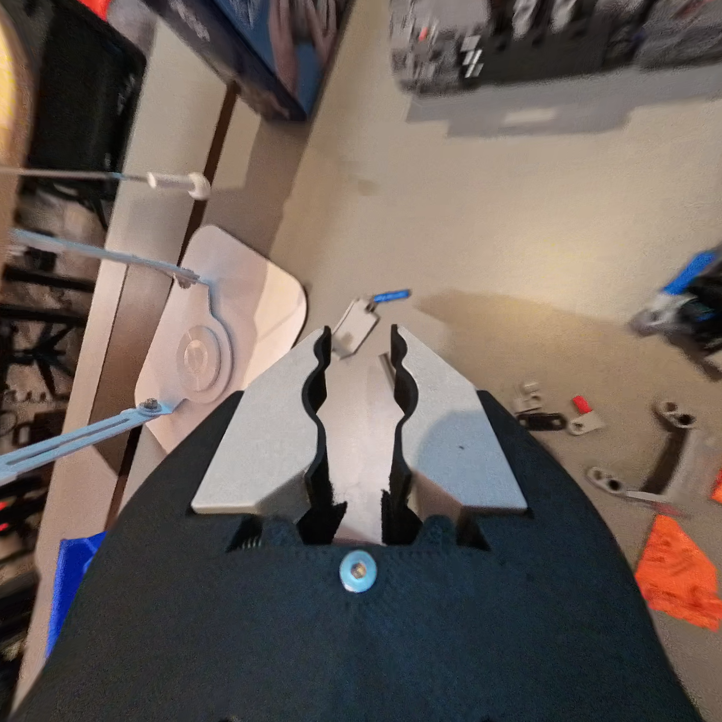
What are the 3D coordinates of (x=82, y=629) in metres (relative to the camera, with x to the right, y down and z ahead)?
(-0.042, 0.041, 0.046)

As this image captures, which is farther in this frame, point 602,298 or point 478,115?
point 478,115

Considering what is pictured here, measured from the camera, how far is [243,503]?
0.206 feet

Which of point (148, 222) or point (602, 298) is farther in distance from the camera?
point (148, 222)

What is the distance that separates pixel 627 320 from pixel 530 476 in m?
0.131

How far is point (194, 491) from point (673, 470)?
19.6 centimetres

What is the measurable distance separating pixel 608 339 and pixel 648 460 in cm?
6.0

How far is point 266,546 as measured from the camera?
0.182 ft

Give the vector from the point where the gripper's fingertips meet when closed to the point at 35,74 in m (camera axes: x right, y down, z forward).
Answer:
(-0.887, -0.765, 0.674)

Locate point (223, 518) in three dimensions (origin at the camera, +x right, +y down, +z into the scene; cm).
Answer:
(-2.7, 3.1, 6.1)

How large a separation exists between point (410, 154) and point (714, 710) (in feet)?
1.060

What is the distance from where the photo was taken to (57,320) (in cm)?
148.7

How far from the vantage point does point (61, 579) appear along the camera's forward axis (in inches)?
8.04

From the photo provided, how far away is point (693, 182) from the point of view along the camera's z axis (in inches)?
5.46

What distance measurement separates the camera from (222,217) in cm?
28.7

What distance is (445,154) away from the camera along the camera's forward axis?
19.1 cm

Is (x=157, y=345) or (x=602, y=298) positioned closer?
(x=602, y=298)

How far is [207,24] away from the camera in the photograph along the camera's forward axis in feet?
0.567

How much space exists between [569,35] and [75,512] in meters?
0.671

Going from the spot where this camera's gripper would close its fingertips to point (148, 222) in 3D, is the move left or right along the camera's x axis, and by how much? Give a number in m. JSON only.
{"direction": "left", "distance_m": 0.242}

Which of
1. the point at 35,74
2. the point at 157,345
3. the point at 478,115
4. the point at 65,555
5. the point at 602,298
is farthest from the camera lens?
the point at 35,74

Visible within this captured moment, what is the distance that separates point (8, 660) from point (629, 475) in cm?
285.9

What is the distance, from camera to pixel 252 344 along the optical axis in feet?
0.856

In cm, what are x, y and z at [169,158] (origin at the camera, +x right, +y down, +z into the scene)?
(-20.7, -22.0, 32.8)

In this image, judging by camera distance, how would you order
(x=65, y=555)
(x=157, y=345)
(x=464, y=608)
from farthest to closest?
(x=157, y=345) > (x=65, y=555) > (x=464, y=608)

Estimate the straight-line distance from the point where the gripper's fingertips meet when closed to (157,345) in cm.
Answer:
27.8

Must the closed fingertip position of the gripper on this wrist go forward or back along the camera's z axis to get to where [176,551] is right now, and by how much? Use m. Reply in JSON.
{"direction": "back", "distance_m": 0.096}
